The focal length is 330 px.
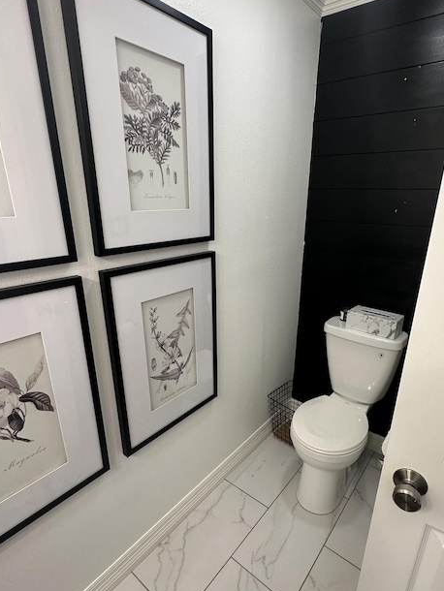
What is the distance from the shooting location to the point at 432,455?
0.63 meters

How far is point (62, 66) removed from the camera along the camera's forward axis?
883 millimetres

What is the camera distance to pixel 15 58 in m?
0.79

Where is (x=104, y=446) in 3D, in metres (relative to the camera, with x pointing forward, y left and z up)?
(1.14, 0.40, -0.52)

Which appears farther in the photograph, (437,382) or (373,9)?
(373,9)

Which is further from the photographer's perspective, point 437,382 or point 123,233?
point 123,233

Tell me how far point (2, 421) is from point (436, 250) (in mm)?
1083

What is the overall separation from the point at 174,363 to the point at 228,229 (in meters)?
0.61

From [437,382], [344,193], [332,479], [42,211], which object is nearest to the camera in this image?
[437,382]

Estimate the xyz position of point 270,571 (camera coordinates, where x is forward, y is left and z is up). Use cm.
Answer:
(133, -21, -117)

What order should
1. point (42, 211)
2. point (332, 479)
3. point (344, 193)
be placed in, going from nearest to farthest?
point (42, 211)
point (332, 479)
point (344, 193)

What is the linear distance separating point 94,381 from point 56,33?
93 centimetres

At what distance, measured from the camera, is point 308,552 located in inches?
55.0

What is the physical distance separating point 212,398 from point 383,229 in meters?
1.22

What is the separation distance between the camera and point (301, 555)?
1388mm

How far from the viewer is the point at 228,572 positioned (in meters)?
1.34

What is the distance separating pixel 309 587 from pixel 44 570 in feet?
3.26

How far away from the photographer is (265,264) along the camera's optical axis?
1.72 metres

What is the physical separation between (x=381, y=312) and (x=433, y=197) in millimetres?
606

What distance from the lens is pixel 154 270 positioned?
3.83 feet

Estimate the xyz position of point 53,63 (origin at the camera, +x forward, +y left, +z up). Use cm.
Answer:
(87, 41, 56)

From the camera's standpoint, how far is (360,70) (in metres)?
1.65
